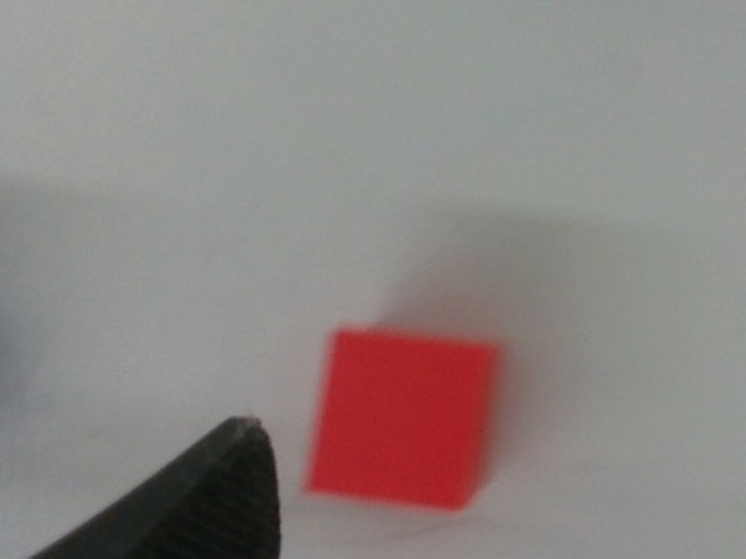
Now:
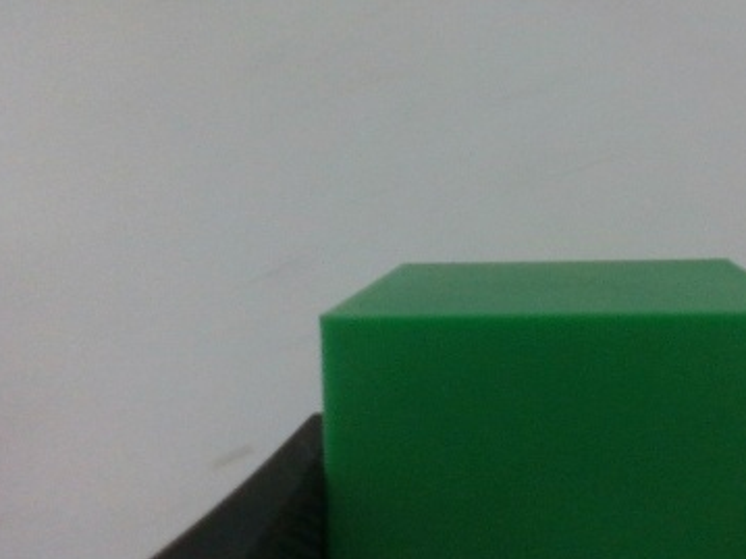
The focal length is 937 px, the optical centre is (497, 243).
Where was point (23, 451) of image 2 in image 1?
[675, 406]
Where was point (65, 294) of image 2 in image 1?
out of view
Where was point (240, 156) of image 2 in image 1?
out of view
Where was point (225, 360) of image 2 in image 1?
out of view
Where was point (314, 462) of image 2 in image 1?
on the gripper
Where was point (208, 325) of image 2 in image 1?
out of view
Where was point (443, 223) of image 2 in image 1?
out of view
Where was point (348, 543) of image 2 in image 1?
on the gripper
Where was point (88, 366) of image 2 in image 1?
out of view
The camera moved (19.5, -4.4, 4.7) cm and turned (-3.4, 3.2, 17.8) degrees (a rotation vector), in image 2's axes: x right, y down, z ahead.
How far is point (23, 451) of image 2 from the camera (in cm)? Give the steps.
In image 1: (675, 406)
Lens distortion: small
With the camera's turn undone = (675, 406) rotated by (3.4, -3.2, -17.8) degrees = (653, 296)
Disparity in x = 653 - 23 = 630 px
Pixels from centre = 653 - 497 = 156 px
Depth = (focal length * move right - pixels from centre * move ahead) / disparity = (937 * 19.5 - 156 * 4.7) / 630 = (18271.5 - 733.2) / 630 = 17538.3 / 630 = 27.8 cm
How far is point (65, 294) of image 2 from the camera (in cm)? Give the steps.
In image 1: out of view, so can't triangulate
Depth ~ 28.1 cm
